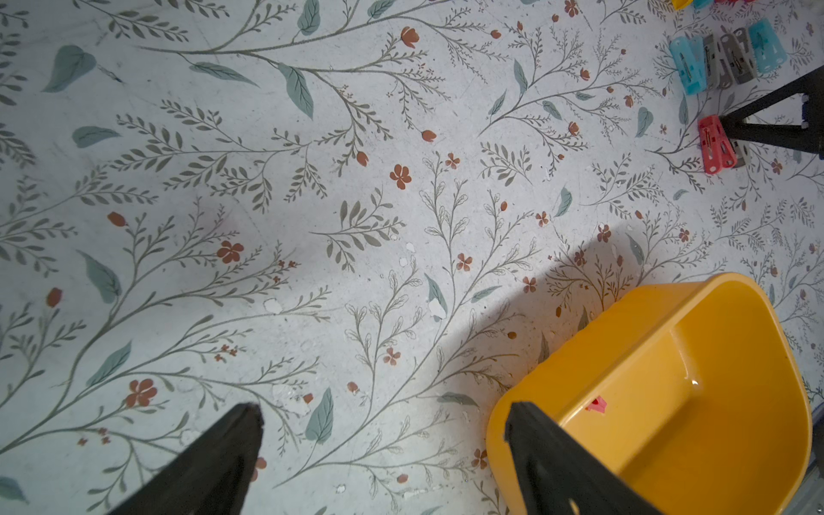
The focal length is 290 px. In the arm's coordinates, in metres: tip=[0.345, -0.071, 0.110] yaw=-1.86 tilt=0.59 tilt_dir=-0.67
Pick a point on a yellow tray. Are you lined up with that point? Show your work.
Yellow tray: at (702, 431)
Spot straight below the gripper: (359, 341)
Error right in the picture ≈ 0.315 m
Error up in the picture ≈ -0.090 m
Picture right, in the arm's axes = (cos(yaw), sin(yaw)) = (cos(-1.86), sin(-1.86)) = (-0.285, -0.958)
Picture up, in the arm's axes = (-sin(yaw), cos(yaw)) = (0.958, -0.285)
Move = error right · picture right + error up · picture up = 0.315 · (-0.285, -0.958) + (-0.090) · (0.958, -0.285) = (-0.176, -0.276) m
New position = tip + move = (0.345, -0.071) + (-0.176, -0.276) = (0.169, -0.347) m
Length of the move = √((-0.176)² + (-0.276)²) = 0.327 m
Lined up (within 0.02 m)? 0.327 ≥ 0.02, so no
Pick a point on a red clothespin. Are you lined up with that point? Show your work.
Red clothespin: at (716, 147)
Spot straight below the gripper: (359, 341)
Error right in the picture ≈ 0.375 m
Error up in the picture ≈ 0.170 m
Picture right, in the arm's axes = (cos(yaw), sin(yaw)) = (cos(-1.86), sin(-1.86)) = (-0.285, -0.958)
Picture up, in the arm's axes = (-sin(yaw), cos(yaw)) = (0.958, -0.285)
Move = error right · picture right + error up · picture up = 0.375 · (-0.285, -0.958) + 0.170 · (0.958, -0.285) = (0.056, -0.408) m
New position = tip + move = (0.345, -0.071) + (0.056, -0.408) = (0.401, -0.479) m
Length of the move = √(0.056² + (-0.408)²) = 0.412 m
Lined up (within 0.02 m)? 0.412 ≥ 0.02, so no
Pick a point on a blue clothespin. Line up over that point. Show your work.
Blue clothespin: at (691, 70)
Spot straight below the gripper: (359, 341)
Error right in the picture ≈ 0.352 m
Error up in the picture ≈ 0.248 m
Picture right, in the arm's axes = (cos(yaw), sin(yaw)) = (cos(-1.86), sin(-1.86)) = (-0.285, -0.958)
Picture up, in the arm's axes = (-sin(yaw), cos(yaw)) = (0.958, -0.285)
Move = error right · picture right + error up · picture up = 0.352 · (-0.285, -0.958) + 0.248 · (0.958, -0.285) = (0.137, -0.408) m
New position = tip + move = (0.345, -0.071) + (0.137, -0.408) = (0.482, -0.479) m
Length of the move = √(0.137² + (-0.408)²) = 0.430 m
Lined up already (within 0.02 m)? 0.430 ≥ 0.02, so no
